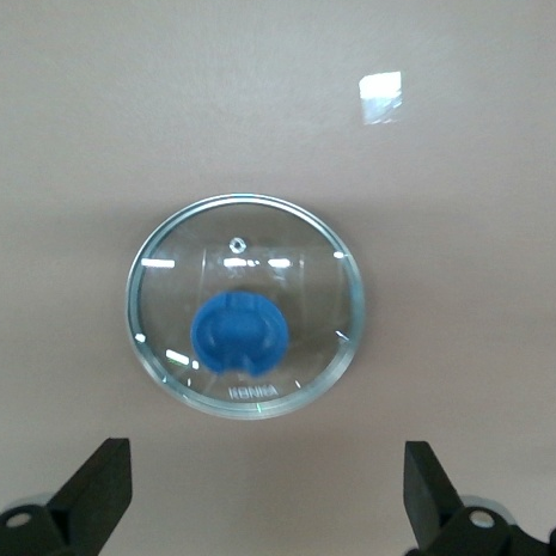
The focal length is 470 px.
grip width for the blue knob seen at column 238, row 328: 6.1 cm
